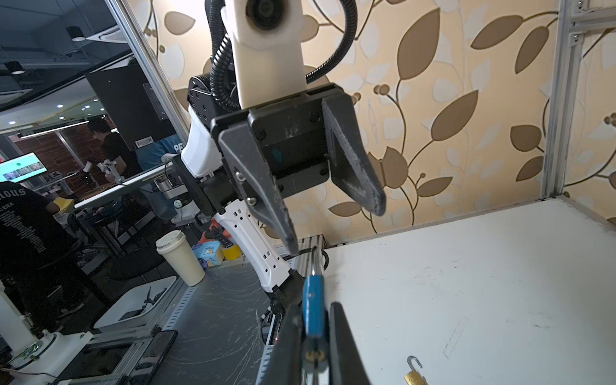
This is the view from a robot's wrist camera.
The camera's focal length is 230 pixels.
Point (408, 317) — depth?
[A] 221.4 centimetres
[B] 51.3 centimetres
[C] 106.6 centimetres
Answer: [B]
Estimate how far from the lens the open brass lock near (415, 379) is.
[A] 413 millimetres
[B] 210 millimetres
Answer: [A]
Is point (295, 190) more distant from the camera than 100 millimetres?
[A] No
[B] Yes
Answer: [B]
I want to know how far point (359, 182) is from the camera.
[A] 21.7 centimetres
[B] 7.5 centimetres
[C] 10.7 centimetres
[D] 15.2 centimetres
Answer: [D]
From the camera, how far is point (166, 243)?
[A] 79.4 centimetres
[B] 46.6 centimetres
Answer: [A]
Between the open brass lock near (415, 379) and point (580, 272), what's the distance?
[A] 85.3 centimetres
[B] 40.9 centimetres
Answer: [B]
